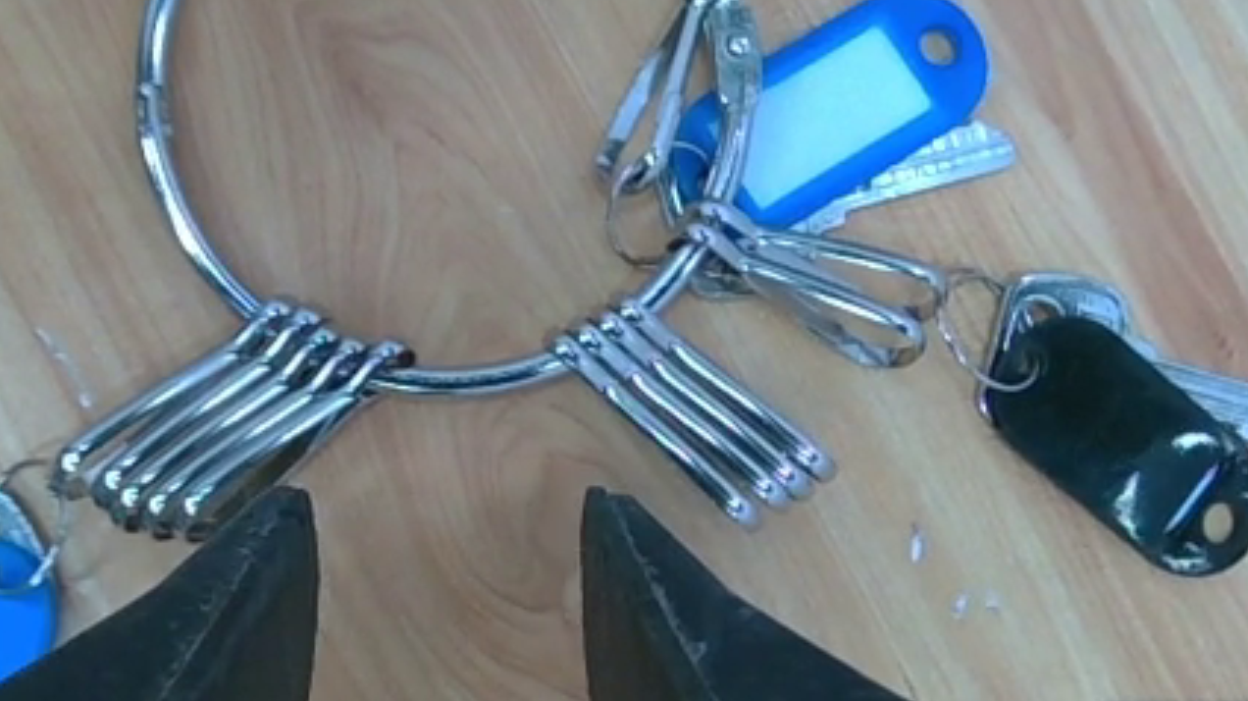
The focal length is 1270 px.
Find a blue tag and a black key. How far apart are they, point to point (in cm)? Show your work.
Blue tag: pixel (878, 80), depth ≈ 17.8 cm
Black key: pixel (1158, 466), depth ≈ 18.2 cm
Difference in the image plane ≈ 6.9 cm
Depth difference = 18.2 − 17.8 = 0.4 cm
Straight-line distance = √(difference in the image plane² + depth difference²) = √(6.9² + 0.4²) = 6.9 cm
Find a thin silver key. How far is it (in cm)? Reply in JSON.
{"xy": [966, 154], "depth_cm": 18.2}
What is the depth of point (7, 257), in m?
0.17
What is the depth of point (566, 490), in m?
0.18
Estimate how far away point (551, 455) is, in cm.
17.7
